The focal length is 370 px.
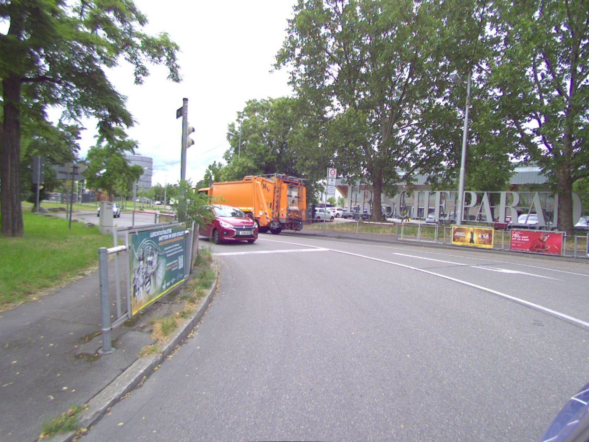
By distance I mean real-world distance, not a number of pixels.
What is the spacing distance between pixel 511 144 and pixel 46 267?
23073 millimetres

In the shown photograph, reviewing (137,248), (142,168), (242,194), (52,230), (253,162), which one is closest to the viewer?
(137,248)

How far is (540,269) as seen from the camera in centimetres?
959

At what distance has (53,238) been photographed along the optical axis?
10.1 m

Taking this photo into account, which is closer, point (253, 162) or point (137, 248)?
point (137, 248)

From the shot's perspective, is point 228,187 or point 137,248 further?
point 228,187

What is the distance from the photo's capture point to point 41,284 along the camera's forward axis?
5.42m

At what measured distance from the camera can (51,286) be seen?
5.51 metres

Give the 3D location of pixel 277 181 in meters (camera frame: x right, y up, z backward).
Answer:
(-0.98, 2.15, -20.71)

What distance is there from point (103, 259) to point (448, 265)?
8.56 meters

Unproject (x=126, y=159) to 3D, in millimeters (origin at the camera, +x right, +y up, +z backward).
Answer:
(-26861, 9474, -57908)

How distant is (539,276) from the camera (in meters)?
8.52

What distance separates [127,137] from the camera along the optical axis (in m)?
57.9

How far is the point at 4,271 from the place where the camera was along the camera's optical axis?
555cm

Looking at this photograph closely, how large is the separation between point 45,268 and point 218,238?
25.2 ft

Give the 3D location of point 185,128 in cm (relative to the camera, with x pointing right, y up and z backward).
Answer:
(-235, 191, -780)

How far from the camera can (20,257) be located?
6594 millimetres

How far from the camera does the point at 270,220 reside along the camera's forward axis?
68.6ft

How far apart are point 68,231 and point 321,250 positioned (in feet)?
27.1

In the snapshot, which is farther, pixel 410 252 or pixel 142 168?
pixel 142 168

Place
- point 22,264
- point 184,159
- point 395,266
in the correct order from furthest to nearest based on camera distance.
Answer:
point 395,266, point 184,159, point 22,264

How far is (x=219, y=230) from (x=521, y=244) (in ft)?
42.1

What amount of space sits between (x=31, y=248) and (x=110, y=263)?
563 cm
